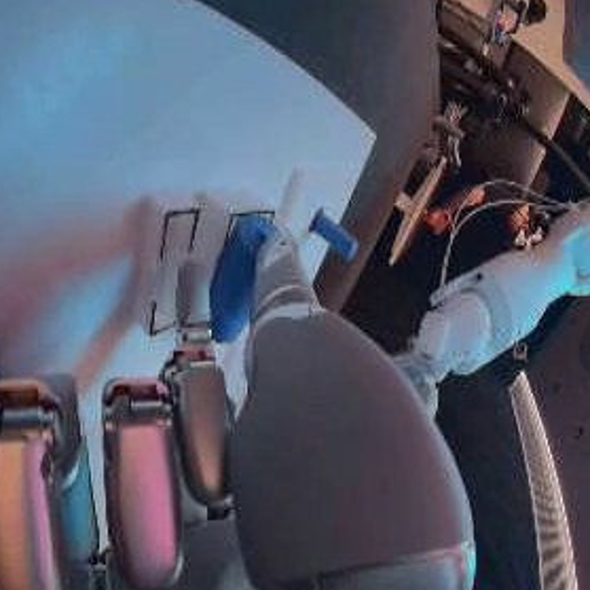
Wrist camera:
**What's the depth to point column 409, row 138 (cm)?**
48.7 centimeters.

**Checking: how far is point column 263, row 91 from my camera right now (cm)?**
It's roughly 13.5 centimeters from the lens.

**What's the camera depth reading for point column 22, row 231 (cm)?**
About 6.4 centimeters.

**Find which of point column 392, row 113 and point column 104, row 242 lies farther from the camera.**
My answer is point column 392, row 113.

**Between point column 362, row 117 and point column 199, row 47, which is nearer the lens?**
Point column 199, row 47 is nearer.

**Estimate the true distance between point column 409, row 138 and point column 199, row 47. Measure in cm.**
48.8 centimeters or so.

